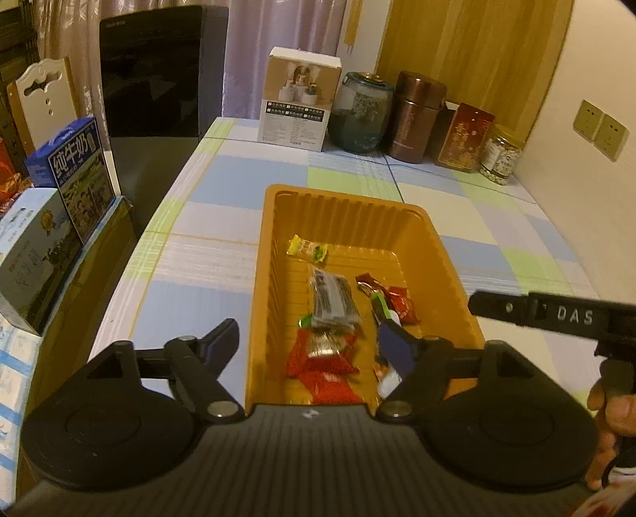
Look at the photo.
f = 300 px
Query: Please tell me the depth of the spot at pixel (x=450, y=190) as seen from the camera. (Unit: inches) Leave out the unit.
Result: 22.4
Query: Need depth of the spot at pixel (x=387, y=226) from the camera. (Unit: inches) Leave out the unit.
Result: 15.1
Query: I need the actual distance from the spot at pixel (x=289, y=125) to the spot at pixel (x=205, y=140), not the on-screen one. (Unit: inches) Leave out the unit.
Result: 6.8
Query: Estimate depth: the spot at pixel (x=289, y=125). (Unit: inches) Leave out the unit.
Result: 21.2
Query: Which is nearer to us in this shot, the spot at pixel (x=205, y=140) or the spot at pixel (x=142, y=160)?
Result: spot at pixel (x=205, y=140)
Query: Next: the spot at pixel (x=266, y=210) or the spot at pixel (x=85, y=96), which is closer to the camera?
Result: spot at pixel (x=266, y=210)
